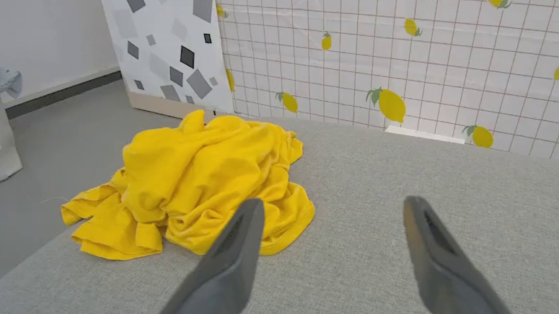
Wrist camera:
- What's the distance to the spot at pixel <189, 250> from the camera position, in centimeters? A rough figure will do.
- approx. 31 centimeters
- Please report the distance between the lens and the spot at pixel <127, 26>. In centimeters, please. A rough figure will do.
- approx. 134 centimeters
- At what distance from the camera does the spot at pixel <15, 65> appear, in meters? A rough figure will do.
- approx. 1.53 meters
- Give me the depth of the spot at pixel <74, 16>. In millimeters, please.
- approx. 1667 millimeters
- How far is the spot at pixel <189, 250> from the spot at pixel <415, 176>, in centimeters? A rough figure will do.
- approx. 24 centimeters
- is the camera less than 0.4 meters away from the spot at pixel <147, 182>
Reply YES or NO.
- YES
